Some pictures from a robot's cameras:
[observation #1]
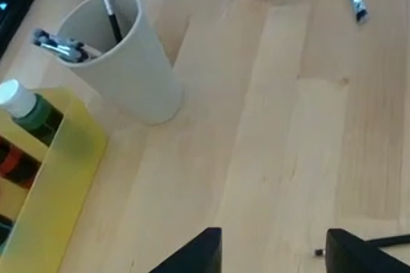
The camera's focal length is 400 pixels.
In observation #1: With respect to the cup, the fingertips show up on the right side of the frame.
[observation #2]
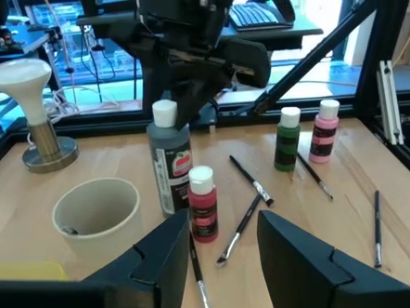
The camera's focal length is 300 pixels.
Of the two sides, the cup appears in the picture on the left.
